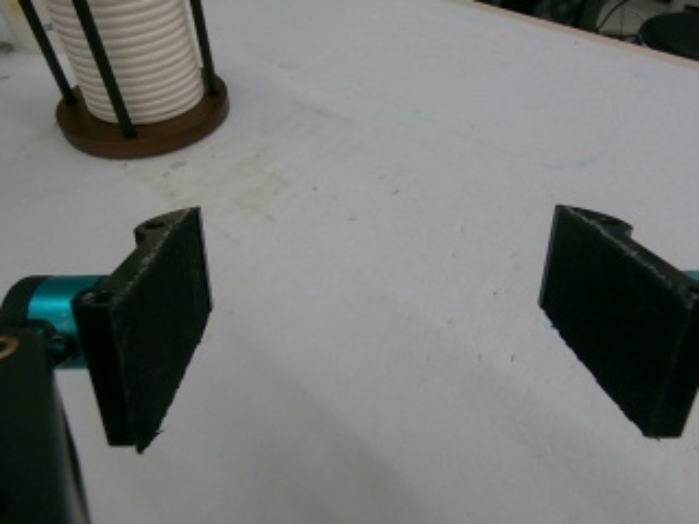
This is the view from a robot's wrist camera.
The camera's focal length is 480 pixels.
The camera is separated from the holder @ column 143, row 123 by 28 cm.
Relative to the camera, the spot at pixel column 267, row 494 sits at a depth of 15 cm.
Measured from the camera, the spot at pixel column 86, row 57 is 25 cm away.
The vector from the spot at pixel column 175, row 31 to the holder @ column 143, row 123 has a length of 6 cm.
